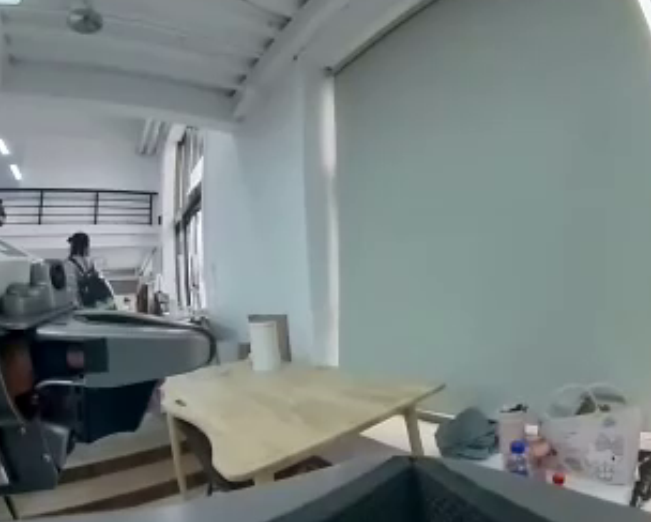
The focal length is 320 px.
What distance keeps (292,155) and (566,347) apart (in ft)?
6.257

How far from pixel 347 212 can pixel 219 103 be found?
185.7 centimetres

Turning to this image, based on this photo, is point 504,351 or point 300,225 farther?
point 300,225

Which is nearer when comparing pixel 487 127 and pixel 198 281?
pixel 487 127

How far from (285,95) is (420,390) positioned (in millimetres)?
2155

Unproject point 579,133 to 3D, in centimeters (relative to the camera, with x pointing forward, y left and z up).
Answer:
(88.5, -85.3, 48.5)

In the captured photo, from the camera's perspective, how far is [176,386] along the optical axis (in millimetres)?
1496

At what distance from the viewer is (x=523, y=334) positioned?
3.482 ft

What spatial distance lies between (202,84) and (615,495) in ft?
12.108

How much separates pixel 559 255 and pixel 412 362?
902mm

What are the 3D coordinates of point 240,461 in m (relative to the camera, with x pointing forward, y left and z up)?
(0.670, 0.212, -0.441)

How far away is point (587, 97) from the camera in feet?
2.785

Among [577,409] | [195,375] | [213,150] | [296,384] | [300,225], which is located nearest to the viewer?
[577,409]

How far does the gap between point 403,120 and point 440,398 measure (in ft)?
4.646

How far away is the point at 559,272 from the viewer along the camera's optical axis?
0.951 meters

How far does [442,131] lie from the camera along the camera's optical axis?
138.8 cm

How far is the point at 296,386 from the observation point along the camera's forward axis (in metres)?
1.308

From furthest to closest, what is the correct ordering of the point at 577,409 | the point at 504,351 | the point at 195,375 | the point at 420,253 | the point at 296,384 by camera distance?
the point at 195,375, the point at 420,253, the point at 296,384, the point at 504,351, the point at 577,409

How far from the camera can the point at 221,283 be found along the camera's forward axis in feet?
11.430

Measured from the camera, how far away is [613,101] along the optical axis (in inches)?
30.48

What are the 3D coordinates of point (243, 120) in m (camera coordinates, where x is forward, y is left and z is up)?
(3.002, 0.790, 1.284)

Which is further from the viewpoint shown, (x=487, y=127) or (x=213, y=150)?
(x=213, y=150)

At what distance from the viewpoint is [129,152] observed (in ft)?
23.847
